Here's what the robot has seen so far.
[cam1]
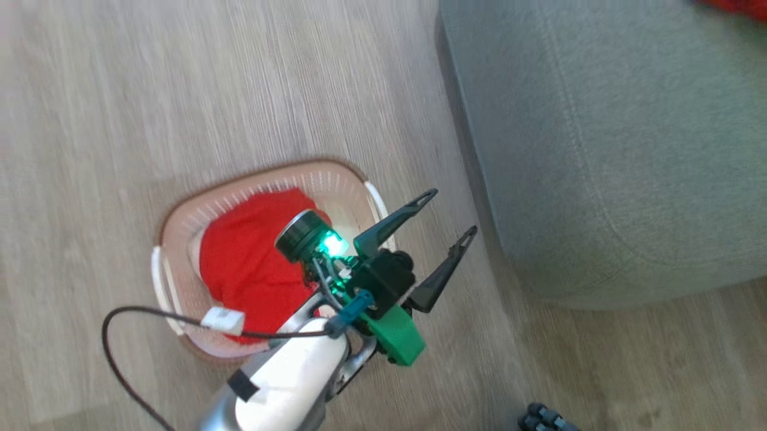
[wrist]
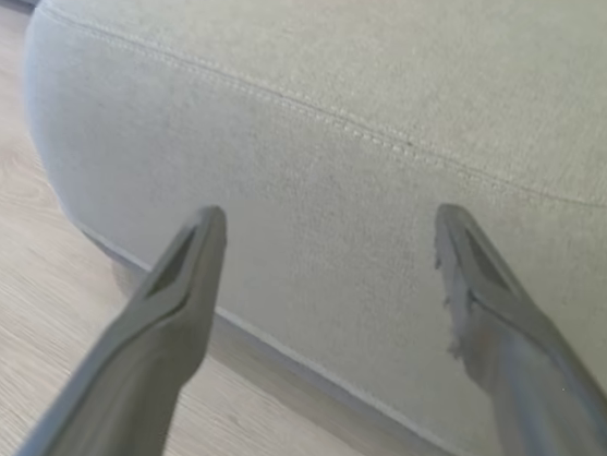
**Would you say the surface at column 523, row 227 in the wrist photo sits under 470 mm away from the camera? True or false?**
True.

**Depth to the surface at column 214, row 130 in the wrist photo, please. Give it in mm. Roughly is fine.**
365 mm.

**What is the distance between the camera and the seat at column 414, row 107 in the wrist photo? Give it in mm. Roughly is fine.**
309 mm.

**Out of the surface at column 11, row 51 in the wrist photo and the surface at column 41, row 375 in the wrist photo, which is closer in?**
The surface at column 41, row 375 in the wrist photo.

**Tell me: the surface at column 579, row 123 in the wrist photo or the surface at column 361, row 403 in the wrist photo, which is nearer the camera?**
The surface at column 579, row 123 in the wrist photo.

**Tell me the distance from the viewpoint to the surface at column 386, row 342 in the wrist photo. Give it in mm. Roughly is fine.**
373 mm.

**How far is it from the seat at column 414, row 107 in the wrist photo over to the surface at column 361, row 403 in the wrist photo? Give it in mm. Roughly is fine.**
274 mm.

